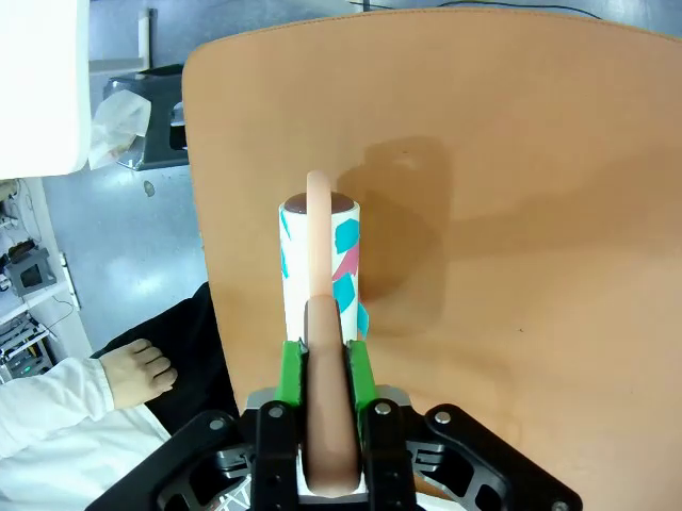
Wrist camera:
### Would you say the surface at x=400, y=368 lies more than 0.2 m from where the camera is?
Yes

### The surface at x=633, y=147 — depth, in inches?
6.5 in

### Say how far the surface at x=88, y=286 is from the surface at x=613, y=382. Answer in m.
2.932 m

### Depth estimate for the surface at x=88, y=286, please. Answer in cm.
235.5 cm

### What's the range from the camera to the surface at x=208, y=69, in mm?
281 mm

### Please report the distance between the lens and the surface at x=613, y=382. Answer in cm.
21.8 cm

